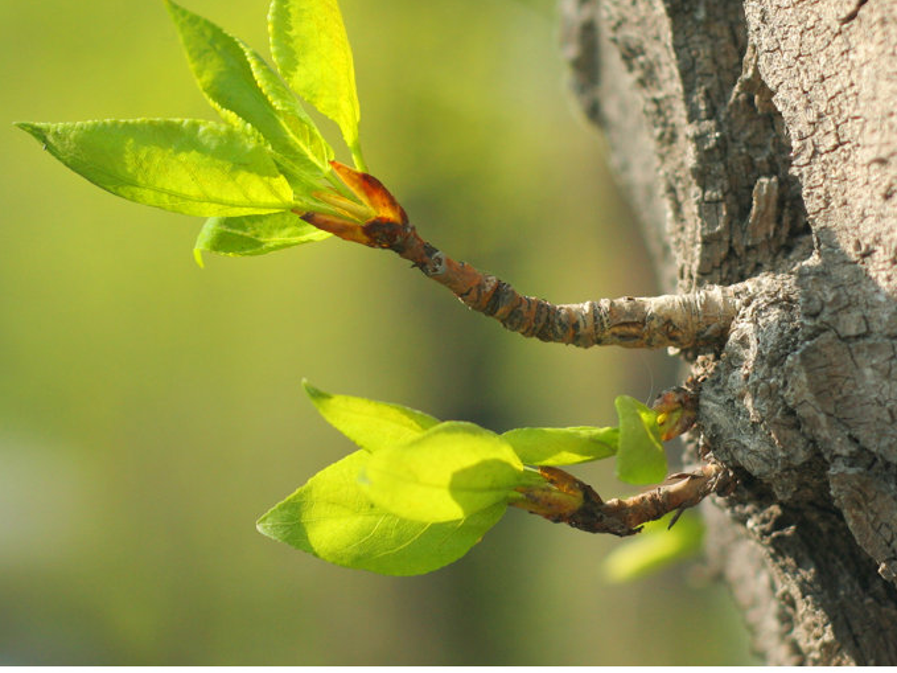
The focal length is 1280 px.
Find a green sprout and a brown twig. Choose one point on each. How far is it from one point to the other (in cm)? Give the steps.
Green sprout: at (307, 177), depth: about 17.1 cm
Brown twig: at (570, 319), depth: about 18.3 cm
Difference across the image: about 4.1 cm
Depth difference = 18.3 - 17.1 = 1.2 cm
Distance = sqrt(difference across the image^2 + depth difference^2) = sqrt(4.1^2 + 1.2^2) = 4.3 cm
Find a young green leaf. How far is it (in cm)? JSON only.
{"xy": [169, 164], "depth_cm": 16.7}
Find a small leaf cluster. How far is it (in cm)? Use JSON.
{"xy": [447, 481], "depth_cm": 16.7}
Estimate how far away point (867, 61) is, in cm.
16.9
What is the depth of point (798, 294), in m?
0.181
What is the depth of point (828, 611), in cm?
20.3
